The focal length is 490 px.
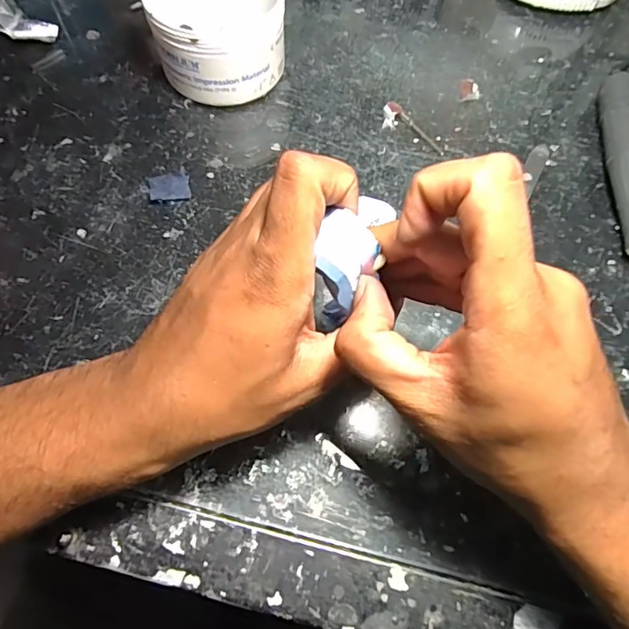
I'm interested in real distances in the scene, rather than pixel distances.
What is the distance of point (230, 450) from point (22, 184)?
0.719 ft

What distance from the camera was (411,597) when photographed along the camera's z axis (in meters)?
0.23

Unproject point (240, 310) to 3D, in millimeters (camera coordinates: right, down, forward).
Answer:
(-28, -2, 188)

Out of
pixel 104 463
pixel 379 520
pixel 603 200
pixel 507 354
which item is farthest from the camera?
pixel 603 200

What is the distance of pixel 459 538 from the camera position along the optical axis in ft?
0.79

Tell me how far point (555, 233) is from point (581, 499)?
197mm

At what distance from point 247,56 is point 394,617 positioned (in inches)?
13.05

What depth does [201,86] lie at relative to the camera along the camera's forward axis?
12.87 inches

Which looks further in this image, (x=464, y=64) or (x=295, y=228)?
(x=464, y=64)

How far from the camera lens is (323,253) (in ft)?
0.64

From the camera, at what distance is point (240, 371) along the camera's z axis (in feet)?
0.62

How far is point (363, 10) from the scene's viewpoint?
0.40 meters

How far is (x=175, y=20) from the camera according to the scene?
0.30 meters

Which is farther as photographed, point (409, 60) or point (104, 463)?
point (409, 60)

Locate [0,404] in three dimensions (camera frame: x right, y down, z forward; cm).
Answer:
(-12.8, 3.6, 20.7)

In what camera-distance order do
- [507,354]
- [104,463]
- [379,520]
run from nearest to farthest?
[507,354], [104,463], [379,520]

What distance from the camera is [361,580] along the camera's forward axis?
233mm

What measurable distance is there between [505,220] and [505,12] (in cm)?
36.8

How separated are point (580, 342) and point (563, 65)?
1.070ft

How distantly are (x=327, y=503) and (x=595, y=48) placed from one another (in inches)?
16.52

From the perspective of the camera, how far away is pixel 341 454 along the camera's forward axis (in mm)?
252

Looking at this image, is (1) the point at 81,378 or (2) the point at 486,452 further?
(1) the point at 81,378

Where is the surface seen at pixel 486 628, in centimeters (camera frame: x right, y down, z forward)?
(7.8, 14.1, 22.6)
